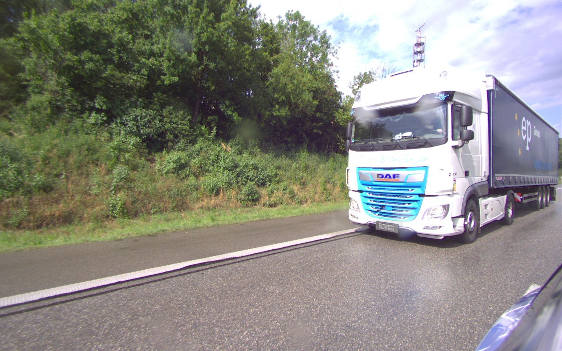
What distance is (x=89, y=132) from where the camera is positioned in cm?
1244

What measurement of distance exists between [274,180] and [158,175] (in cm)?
581

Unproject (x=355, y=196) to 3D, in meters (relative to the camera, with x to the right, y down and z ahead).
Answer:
(2.01, 0.62, 7.50)

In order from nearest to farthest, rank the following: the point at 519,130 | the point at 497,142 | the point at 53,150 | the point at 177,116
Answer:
the point at 497,142
the point at 519,130
the point at 53,150
the point at 177,116

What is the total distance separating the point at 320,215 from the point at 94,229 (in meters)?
7.24

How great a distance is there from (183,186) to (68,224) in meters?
4.09

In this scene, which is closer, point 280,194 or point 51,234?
point 51,234

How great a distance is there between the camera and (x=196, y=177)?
42.4ft

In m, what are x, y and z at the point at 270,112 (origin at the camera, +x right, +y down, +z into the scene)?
(-0.45, -3.71, 18.65)

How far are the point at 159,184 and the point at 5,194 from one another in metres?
4.49

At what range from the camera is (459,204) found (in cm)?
592

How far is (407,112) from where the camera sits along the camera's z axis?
6589mm

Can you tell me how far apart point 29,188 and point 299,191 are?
11082 millimetres

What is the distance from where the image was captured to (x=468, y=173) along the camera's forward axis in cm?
618

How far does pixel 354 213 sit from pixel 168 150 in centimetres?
1014

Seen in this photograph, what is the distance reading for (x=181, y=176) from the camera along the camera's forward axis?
12560 mm

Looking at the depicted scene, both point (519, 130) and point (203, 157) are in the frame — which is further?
point (203, 157)

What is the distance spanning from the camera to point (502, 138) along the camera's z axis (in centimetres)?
750

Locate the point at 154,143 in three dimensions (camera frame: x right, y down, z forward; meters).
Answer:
(-5.87, -1.31, 13.89)

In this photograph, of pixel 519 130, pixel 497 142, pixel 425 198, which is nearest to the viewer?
pixel 425 198

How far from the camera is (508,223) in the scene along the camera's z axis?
8.82m

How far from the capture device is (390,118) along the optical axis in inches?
275

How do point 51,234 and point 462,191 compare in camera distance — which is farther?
point 51,234
